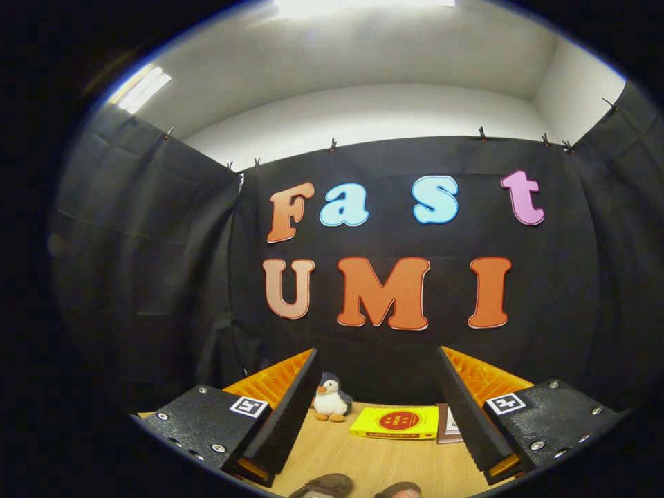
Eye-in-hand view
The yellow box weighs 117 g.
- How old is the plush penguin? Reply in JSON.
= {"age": null, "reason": "can't tell from the photo"}
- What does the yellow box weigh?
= 117 g
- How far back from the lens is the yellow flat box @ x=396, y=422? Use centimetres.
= 46.9
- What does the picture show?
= A fisheye view past two gripper jaws shows a wooden table with a plush penguin and a yellow box, in front of a black curtain with colourful letters spelling "Fast UMI".
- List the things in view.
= Gripper jaws, plush penguin, yellow box, colourful letters, black curtain, clips, table, ceiling lights
